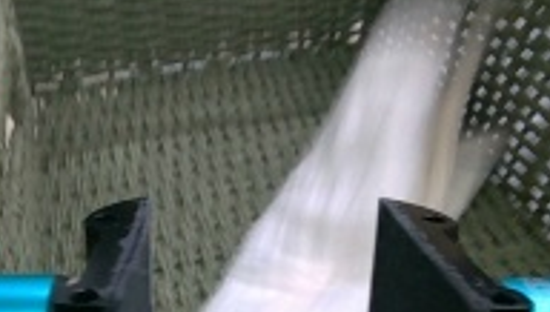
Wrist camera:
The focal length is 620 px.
which is deeper pixel x=445, y=30 or pixel x=545, y=107
Answer:
pixel x=445, y=30
Which of these is closer to the viewer: pixel x=279, y=233 or pixel x=58, y=84?
Answer:
pixel x=279, y=233
pixel x=130, y=64 further from lens than the blurred cloth at x=313, y=264
Answer:
yes
How far into the scene is pixel x=199, y=12, counting from the camera? (in inches)
Answer:
approx. 17.2 inches
